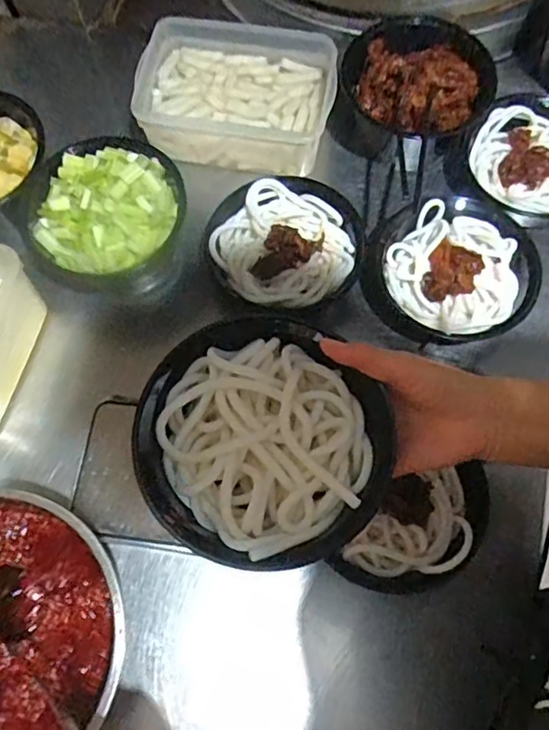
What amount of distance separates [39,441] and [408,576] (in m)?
0.39

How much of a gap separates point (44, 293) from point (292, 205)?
0.986 ft

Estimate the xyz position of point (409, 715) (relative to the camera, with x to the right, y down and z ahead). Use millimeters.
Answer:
(121, 314, 513)

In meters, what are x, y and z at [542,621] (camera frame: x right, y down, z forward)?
(0.251, 0.240, 0.537)

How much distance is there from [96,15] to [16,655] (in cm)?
86.8

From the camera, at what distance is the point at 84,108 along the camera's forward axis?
0.96m

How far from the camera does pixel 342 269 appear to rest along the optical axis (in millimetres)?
618

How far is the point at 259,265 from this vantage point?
2.029 feet

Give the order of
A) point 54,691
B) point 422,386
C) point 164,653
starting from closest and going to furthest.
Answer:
point 422,386
point 54,691
point 164,653

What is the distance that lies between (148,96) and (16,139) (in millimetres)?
161

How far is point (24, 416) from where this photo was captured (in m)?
0.61

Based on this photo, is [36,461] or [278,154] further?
[278,154]

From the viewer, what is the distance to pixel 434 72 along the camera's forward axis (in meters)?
0.65

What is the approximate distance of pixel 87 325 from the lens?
25.45 inches

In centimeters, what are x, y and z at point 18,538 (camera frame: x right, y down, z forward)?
(-23.2, 15.7, 52.0)

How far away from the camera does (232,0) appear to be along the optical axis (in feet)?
2.95

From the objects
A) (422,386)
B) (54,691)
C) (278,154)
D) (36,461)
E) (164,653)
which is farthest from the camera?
(278,154)

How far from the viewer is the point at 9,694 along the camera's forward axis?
0.47m

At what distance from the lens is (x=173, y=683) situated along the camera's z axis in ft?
1.71

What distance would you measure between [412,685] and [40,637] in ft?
1.09

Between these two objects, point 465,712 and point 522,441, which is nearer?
point 522,441

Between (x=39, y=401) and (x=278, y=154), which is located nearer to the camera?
(x=39, y=401)

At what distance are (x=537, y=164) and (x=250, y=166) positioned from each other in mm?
338
